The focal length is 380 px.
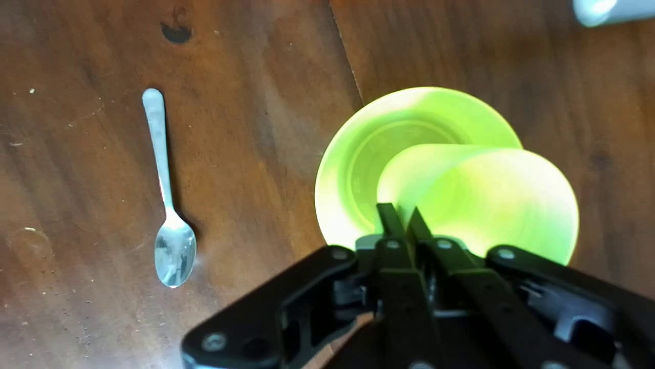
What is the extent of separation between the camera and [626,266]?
10.59 inches

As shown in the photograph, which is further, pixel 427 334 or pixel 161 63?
pixel 161 63

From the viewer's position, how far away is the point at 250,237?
0.884 ft

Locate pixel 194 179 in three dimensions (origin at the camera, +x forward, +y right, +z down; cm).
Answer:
(26.2, -9.5, -0.6)

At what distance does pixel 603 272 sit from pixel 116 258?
0.353 metres

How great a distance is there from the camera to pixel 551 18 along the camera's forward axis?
23.5 cm

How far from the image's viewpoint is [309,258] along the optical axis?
0.119m

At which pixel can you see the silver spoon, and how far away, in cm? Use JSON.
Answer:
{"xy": [175, 248], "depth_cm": 25.7}

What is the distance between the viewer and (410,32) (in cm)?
23.9

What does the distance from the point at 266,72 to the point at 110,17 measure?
10.5 cm

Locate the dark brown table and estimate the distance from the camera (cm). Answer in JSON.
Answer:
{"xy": [245, 154], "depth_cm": 25.7}

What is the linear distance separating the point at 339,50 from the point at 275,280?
17.8 centimetres

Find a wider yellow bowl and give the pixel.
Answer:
[348, 148]

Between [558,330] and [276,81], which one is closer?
[558,330]

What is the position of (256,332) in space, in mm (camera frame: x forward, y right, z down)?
(88, -17, 34)

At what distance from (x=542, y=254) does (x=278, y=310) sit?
119 millimetres

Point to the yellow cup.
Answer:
[486,200]

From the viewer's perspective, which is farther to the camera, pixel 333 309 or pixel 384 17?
pixel 384 17

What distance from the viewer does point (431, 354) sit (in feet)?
0.237

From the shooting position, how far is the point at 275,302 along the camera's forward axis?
9.7 cm

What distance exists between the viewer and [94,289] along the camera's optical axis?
281 millimetres
